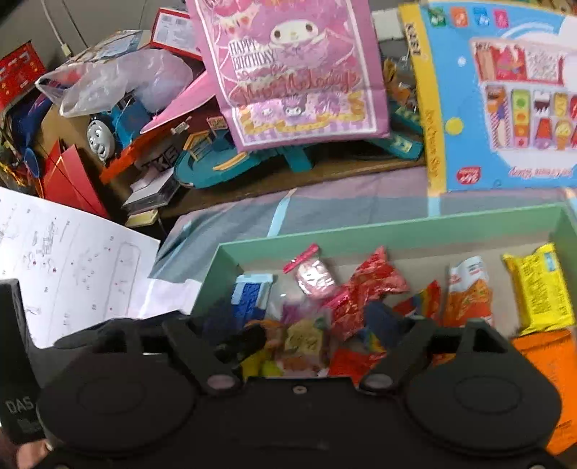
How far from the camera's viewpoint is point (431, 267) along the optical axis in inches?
9.56

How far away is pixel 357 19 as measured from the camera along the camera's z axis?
182 millimetres

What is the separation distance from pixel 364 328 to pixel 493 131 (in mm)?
256

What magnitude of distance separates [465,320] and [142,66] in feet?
2.104

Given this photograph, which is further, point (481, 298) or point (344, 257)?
point (344, 257)

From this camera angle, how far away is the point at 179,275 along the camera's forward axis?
15.63 inches

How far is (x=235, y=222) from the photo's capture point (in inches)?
16.64

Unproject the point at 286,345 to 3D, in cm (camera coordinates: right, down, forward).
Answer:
(-1.1, 10.0, 23.7)

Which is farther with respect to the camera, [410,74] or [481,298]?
[410,74]

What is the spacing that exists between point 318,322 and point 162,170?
582mm

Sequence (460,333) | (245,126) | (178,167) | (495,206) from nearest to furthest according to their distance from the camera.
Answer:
(460,333), (495,206), (245,126), (178,167)

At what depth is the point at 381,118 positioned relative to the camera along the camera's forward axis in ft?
0.929

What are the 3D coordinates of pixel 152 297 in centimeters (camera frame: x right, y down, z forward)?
(-24.3, 10.0, 39.0)

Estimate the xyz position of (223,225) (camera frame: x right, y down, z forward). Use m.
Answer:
(-0.124, -0.021, 0.431)

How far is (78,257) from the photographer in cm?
36.3

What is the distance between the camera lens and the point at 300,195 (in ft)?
1.310

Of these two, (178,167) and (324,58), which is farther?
(178,167)

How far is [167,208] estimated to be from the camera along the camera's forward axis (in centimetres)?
54.6

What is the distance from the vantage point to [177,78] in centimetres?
47.6

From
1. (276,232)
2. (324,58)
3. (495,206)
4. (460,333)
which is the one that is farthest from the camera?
(276,232)

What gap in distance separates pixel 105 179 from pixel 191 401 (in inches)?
26.04

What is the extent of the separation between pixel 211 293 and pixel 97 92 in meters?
0.425

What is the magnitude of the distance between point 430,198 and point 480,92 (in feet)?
0.490
